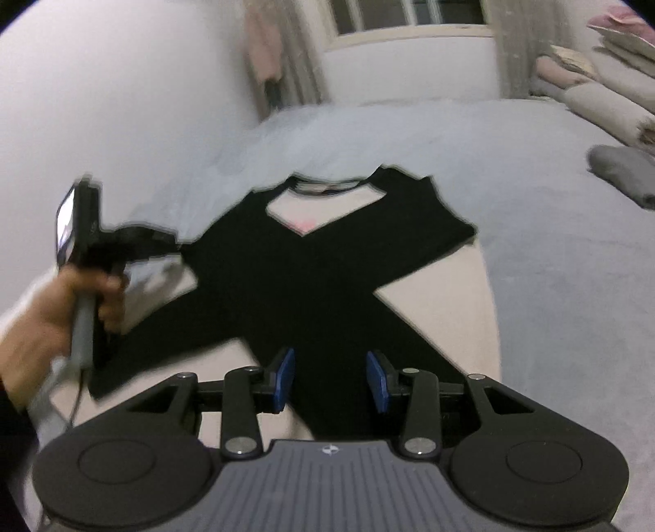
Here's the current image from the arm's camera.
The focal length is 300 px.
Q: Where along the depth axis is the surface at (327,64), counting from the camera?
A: About 1925 mm
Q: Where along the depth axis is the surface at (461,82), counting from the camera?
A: About 1741 mm
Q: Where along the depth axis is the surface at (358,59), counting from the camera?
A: About 1849 mm
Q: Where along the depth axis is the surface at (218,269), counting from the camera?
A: About 308 mm
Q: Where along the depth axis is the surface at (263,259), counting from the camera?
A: About 304 mm
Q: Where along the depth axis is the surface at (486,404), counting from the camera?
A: About 69 mm
